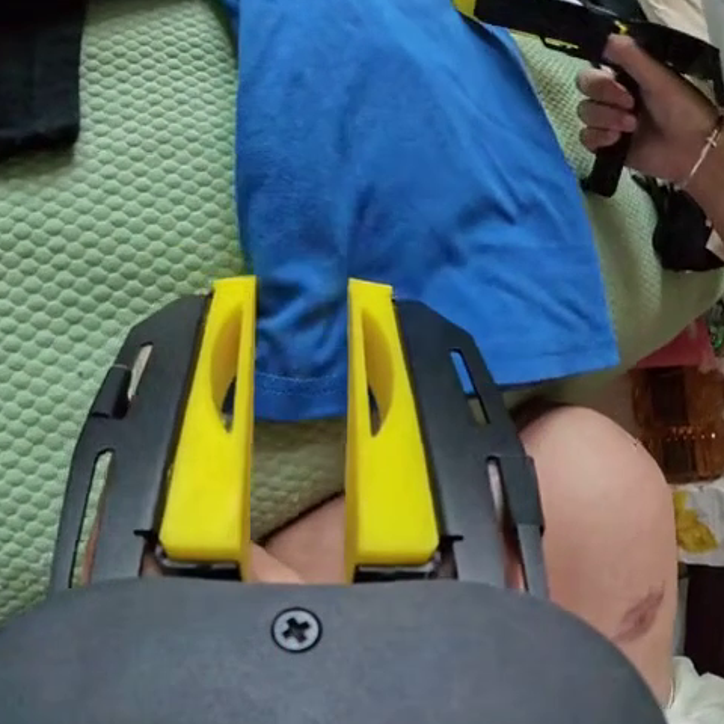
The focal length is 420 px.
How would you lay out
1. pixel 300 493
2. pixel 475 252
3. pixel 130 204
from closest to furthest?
pixel 130 204
pixel 300 493
pixel 475 252

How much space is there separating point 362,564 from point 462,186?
0.773 ft

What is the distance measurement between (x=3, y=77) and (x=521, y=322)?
327mm

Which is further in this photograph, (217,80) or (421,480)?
(217,80)

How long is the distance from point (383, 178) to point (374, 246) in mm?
41

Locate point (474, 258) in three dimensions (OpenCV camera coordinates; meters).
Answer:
(0.070, -0.062, 0.251)

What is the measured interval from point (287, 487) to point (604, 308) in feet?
0.822

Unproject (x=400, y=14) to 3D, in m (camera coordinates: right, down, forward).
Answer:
(0.037, -0.249, 0.242)

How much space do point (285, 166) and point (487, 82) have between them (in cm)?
20.7

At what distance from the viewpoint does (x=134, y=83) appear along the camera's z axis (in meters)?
0.172

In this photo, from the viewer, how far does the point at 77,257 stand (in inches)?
6.33

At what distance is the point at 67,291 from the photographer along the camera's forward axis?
0.159 meters

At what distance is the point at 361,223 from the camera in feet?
0.703

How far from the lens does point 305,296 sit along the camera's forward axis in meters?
0.193

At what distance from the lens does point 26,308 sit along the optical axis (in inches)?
5.86

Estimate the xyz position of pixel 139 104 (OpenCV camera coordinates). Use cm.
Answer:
(-11.5, -13.4, 17.4)

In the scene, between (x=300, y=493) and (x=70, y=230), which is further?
(x=300, y=493)

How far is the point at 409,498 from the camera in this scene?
7.6 centimetres

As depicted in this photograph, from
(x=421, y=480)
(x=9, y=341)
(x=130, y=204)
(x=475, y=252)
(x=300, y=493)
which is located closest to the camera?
(x=421, y=480)

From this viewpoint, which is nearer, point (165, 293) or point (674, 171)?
point (165, 293)

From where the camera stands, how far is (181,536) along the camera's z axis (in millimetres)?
65

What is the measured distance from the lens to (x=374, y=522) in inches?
2.86

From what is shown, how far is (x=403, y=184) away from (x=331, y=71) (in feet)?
0.259
